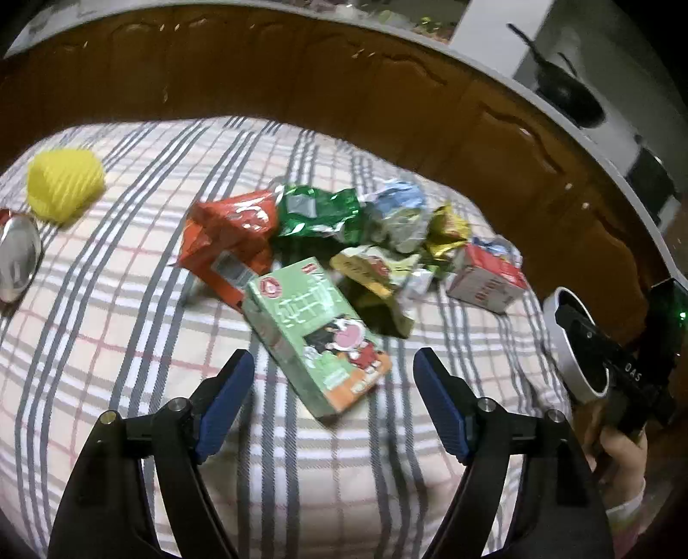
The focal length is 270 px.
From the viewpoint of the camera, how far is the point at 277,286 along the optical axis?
14.6 cm

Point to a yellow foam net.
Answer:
[64, 185]

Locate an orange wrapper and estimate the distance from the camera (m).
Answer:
(228, 241), 0.146 m

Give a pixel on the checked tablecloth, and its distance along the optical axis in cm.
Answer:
[129,327], 13.1 cm

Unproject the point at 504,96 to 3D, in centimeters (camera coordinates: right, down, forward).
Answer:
(49.0, -52.9, 49.0)

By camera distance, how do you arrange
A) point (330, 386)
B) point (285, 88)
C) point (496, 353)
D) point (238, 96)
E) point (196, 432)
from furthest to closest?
point (285, 88), point (238, 96), point (496, 353), point (330, 386), point (196, 432)

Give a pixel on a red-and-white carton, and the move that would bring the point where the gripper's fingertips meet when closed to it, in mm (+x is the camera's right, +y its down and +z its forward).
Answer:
[488, 280], offset (147, -38, 88)

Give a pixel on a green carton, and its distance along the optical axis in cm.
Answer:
[316,331], 14.1 cm

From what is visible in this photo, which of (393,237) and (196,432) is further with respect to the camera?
(393,237)

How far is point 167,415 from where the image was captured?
0.210 ft

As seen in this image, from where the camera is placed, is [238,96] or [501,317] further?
[238,96]

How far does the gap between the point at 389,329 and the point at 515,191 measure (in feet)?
2.280

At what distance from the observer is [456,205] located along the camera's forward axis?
1.180 feet

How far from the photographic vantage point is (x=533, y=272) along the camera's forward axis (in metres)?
0.625

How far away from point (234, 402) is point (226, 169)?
0.790ft

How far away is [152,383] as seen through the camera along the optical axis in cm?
11.8

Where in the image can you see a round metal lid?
[17,258]

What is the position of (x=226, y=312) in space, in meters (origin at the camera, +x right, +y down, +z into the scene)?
(-0.067, 0.019, 0.162)

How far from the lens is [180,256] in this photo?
128 mm

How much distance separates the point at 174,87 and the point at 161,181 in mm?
1095

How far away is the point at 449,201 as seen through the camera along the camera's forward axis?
1.180 feet

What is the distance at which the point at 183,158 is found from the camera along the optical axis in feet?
0.789

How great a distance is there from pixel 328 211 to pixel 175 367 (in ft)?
0.510
